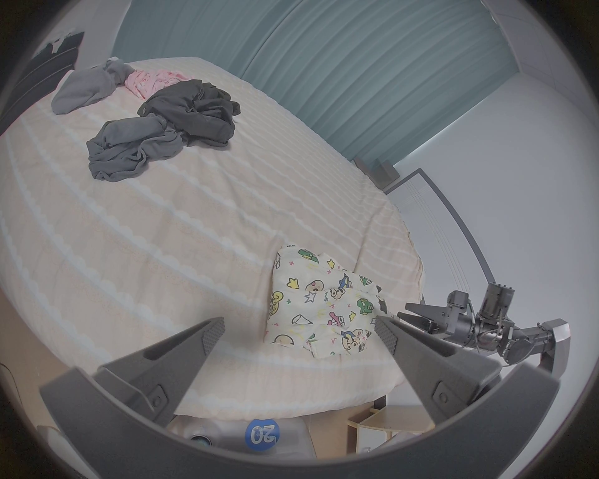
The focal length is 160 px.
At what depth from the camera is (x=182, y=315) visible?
0.561ft

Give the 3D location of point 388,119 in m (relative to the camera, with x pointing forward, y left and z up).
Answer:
(1.181, -0.846, 1.130)

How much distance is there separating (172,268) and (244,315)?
0.127 meters

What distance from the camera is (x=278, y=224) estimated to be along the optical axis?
36.6 cm

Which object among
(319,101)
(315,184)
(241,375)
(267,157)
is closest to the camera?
(241,375)

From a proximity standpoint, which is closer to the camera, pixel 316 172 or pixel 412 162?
pixel 316 172

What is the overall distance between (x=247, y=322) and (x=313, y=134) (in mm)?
1180

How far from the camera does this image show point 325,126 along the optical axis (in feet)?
4.291

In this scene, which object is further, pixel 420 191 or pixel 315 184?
pixel 420 191

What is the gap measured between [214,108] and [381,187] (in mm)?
1564

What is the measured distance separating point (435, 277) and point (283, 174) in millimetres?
1028

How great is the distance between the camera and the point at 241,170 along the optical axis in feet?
1.231

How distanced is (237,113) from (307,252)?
51.1 centimetres

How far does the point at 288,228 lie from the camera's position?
1.246 feet

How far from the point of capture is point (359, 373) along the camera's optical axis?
29.9 centimetres

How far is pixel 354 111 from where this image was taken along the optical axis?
117.1cm

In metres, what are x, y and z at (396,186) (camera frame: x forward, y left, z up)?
(1.363, -0.928, 0.509)

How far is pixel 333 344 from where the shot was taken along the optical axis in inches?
10.92

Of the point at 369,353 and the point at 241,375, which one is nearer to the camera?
the point at 241,375

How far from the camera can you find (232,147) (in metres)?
0.396

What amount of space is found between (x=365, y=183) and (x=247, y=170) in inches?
35.34

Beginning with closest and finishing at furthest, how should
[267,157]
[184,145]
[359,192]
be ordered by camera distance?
[184,145]
[267,157]
[359,192]

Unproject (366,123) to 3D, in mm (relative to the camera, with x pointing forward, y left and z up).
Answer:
(1249, -629, 1088)
